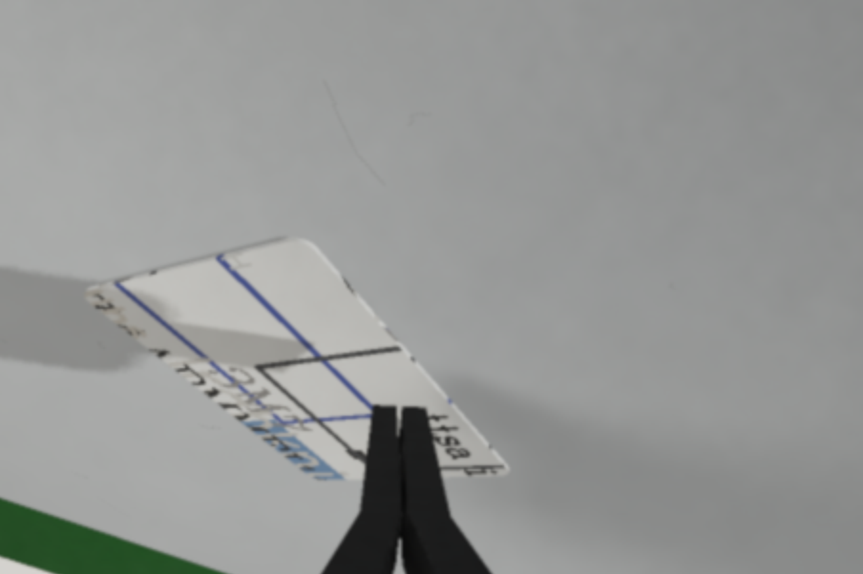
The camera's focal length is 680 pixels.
Quick one: gripper-relative move to the spot at pixel (165, 494), all three components?
A: 7 cm left, 10 cm up, 6 cm forward
B: 7 cm right, 10 cm down, 6 cm forward
C: 7 cm right, 10 cm up, 6 cm forward
D: 7 cm left, 10 cm down, 6 cm forward
-> D
What lateral offset separates the card from the gripper's fingertips?
A: 2 cm left
B: 2 cm right
-> A
How far ahead of your fingertips is the card, counting only the way the gripper faces? In cm, please. Round it.
-> 2 cm
